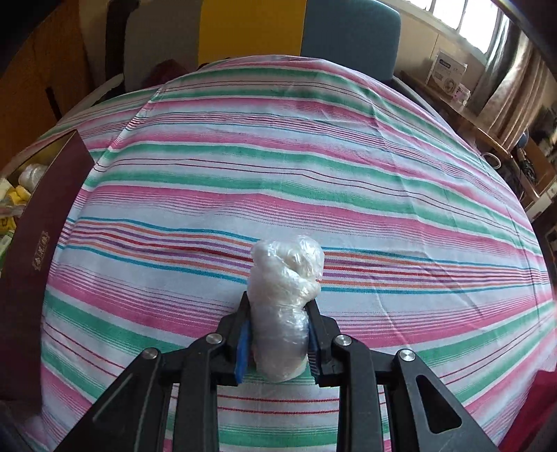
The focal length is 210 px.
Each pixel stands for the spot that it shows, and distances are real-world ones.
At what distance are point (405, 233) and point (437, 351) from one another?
0.10m

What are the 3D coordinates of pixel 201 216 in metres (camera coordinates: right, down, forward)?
(-0.053, -0.014, 0.144)

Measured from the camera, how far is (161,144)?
0.597 ft

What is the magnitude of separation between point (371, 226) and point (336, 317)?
0.08 m

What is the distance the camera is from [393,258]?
0.14 meters

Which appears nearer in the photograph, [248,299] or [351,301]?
[248,299]

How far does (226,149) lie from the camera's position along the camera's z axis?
184mm

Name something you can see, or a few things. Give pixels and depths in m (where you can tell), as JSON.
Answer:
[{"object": "striped tablecloth", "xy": [347, 173], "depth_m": 0.185}, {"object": "open box", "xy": [45, 208]}]

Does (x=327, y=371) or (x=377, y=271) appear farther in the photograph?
(x=377, y=271)

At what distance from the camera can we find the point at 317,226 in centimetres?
15.1

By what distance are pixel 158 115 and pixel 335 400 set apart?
334 mm

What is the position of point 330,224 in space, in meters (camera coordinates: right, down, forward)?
(0.040, -0.009, 0.154)

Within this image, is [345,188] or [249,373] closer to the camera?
[249,373]

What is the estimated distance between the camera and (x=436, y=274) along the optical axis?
0.14 m

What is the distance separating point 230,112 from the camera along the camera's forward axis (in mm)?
219

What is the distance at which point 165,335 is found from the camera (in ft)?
0.33

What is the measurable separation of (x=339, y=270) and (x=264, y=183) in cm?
8.8

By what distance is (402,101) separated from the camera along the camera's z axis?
275 mm
